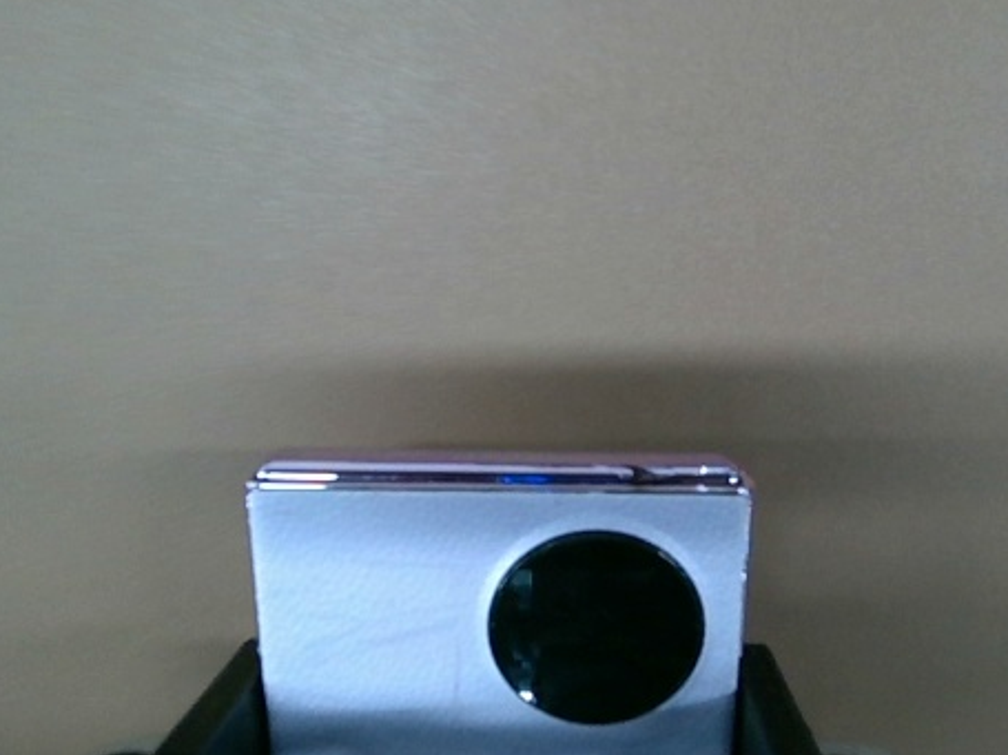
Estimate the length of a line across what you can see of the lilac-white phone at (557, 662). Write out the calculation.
Physical span ≈ 7.0 cm
Edge pixels: (262, 662), (736, 662)
Span in the image = 736 − 262 = 474 px
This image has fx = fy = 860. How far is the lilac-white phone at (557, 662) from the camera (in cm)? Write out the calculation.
Depth = focal length × physical span / span in the image = 860 × 7.0 / 474 = 12.7 cm
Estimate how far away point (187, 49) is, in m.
0.168
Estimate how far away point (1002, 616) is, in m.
0.187
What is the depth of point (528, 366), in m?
0.176
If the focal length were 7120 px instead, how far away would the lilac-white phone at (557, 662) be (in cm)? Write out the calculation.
Depth = focal length × physical span / span in the image = 7120 × 7.0 / 474 = 105.1 cm
